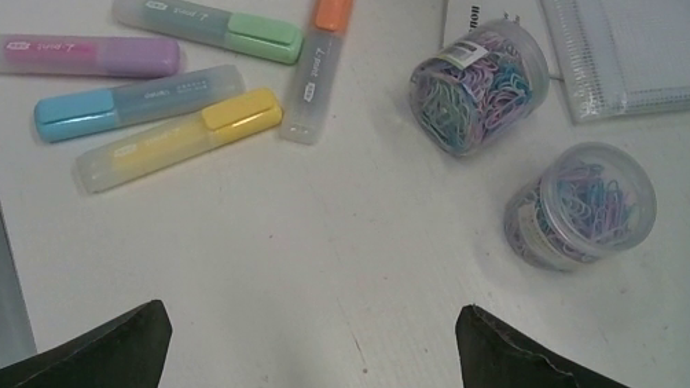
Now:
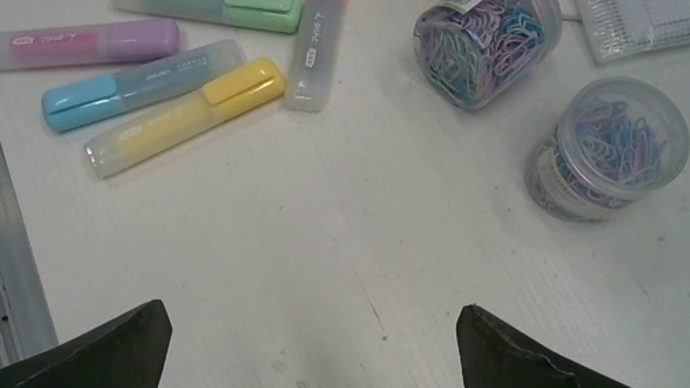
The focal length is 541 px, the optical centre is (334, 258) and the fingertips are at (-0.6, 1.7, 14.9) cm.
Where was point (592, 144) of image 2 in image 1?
[569, 202]
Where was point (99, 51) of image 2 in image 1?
[98, 64]
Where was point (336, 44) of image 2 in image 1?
[333, 80]
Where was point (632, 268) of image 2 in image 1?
[596, 317]
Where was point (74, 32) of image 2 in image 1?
[73, 42]
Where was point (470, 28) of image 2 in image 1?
[466, 82]
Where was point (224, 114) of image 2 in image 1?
[220, 139]
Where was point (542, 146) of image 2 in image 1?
[523, 198]
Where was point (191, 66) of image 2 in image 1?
[191, 89]
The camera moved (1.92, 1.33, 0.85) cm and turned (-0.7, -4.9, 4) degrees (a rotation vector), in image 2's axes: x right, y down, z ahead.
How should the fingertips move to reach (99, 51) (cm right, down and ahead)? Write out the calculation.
In image 1: (98, 64)
Lens distortion: small
Corrected for the turn = (98, 64) rotated by (0.7, 4.9, -4) degrees = (138, 78)
Disparity in x = 138 - 99 = 39 px
Pixels from centre = 138 - 334 = -196 px
Depth = (focal length * move right - pixels from centre * move ahead) / disparity = (541 * 1.92 - (-196) * 0.85) / 39 = (1038.72 - (-166.6)) / 39 = 1205.32 / 39 = 30.9 cm
Right of the camera ~ -13.6 cm
Down from the camera ~ -12.0 cm
From the fingertips = (right, down, depth) - fingertips = (-13.6, -12.0, 30.9) - (-0.6, 1.7, 14.9) = (-13.0, -13.7, 16.0) cm
Between the fingers? no
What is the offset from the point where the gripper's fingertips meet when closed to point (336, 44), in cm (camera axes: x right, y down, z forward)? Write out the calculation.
In image 1: (333, 80)
Lens distortion: small
Corrected for the turn = (333, 80) rotated by (0.7, 4.9, -4) degrees = (367, 71)
Disparity in x = 367 - 336 = 31 px
Pixels from centre = 367 - 334 = 33 px
Depth = (focal length * move right - pixels from centre * move ahead) / disparity = (541 * 1.92 - 33 * 0.85) / 31 = (1038.72 - 28.05) / 31 = 1010.67 / 31 = 32.6 cm
Right of the camera = (x - centre x) * depth / focal length = (336 - 334) * 32.6 / 541 = 0.1 cm
Down from the camera = (y - centre y) * depth / focal length = (44 - 258) * 32.6 / 541 = -12.9 cm
From the fingertips = (right, down, depth) - fingertips = (0.1, -12.9, 32.6) - (-0.6, 1.7, 14.9) = (0.7, -14.6, 17.7) cm
Between the fingers? no
